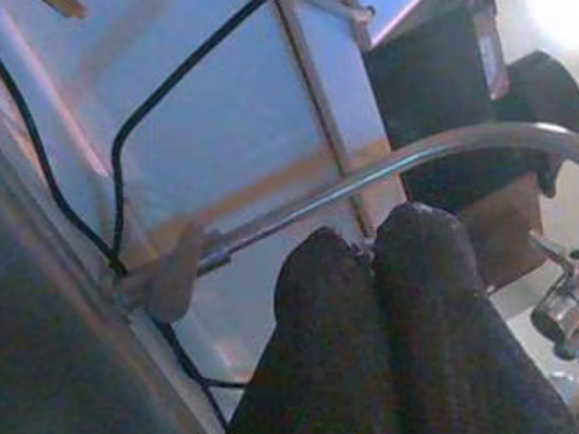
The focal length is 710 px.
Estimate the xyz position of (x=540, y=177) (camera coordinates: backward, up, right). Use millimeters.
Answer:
(-746, 42, 269)

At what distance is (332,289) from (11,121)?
41.0 cm

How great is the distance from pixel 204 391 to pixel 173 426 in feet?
0.284

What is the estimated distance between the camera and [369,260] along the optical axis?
0.096m

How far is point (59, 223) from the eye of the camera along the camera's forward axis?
1.490ft

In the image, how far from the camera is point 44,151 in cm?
46.9

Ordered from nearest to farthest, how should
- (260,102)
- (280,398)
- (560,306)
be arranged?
(280,398) → (560,306) → (260,102)

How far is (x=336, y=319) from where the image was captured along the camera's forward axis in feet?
0.245

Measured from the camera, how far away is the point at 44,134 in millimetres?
469

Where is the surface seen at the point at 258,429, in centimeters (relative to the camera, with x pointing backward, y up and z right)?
(-6.5, -2.0, -0.3)

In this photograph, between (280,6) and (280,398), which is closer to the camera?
(280,398)

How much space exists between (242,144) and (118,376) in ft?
0.610

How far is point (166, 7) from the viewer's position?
450 millimetres

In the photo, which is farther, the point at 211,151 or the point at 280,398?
the point at 211,151

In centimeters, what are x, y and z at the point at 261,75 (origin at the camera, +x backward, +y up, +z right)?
(-49.2, 9.9, -1.9)

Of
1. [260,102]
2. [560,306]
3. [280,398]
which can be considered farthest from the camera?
[260,102]

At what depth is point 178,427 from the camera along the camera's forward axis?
0.532 m

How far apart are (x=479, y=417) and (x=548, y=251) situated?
0.351m

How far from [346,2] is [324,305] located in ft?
1.375

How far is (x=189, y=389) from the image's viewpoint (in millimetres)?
581

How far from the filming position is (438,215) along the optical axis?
0.098m

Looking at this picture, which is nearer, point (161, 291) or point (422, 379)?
point (422, 379)

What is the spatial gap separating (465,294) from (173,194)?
0.457 m
